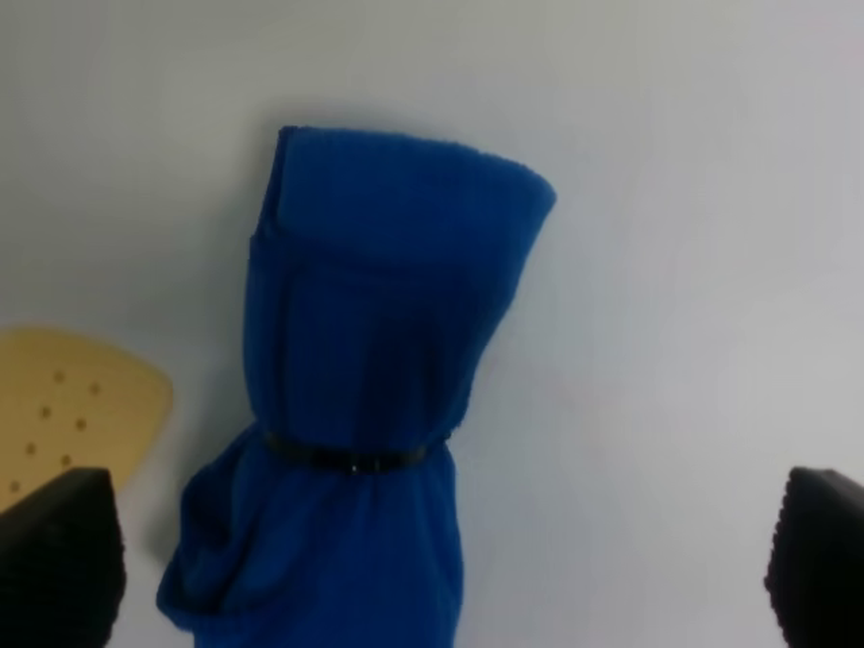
the blue cloth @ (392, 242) in-plane gripper correction: left by 0.013 m, up by 0.023 m
the blue cloth z distance from camera: 0.179 m
